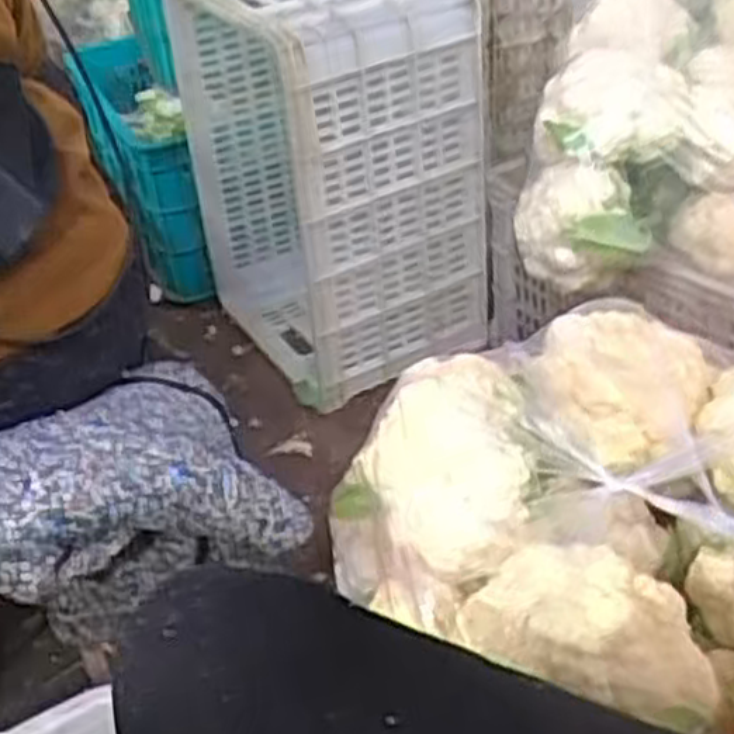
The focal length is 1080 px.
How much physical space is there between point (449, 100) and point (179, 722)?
91.6cm

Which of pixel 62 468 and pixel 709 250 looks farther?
pixel 709 250

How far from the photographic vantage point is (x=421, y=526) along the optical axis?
0.774m

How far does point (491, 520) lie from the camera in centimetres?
77.7

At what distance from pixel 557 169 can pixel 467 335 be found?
15.52 inches

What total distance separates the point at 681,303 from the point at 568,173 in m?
0.179

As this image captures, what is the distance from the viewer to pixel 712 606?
0.778 m

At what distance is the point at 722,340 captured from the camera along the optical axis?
1.142 m

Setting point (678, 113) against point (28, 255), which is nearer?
point (28, 255)

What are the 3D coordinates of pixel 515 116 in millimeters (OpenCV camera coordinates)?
(201, -340, 1461)

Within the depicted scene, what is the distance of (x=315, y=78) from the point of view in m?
1.135

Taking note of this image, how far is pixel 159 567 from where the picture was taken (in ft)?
2.946

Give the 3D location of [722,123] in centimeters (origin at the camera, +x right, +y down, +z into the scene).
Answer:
(36.2, -24.9, 110.6)

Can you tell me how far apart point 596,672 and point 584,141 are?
0.618m

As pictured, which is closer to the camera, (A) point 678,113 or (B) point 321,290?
(A) point 678,113

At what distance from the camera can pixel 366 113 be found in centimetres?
120.6

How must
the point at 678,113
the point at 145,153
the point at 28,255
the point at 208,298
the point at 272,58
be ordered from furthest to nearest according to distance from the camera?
the point at 208,298
the point at 145,153
the point at 272,58
the point at 678,113
the point at 28,255

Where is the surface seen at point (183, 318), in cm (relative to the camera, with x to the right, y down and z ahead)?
(-28.4, -7.5, 166.5)

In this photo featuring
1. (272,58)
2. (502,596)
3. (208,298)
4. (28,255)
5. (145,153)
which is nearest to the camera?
(502,596)

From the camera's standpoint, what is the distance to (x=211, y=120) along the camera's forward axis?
4.800ft

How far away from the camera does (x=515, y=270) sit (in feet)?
4.547

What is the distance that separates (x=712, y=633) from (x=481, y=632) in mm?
192

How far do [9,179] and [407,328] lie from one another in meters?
0.734
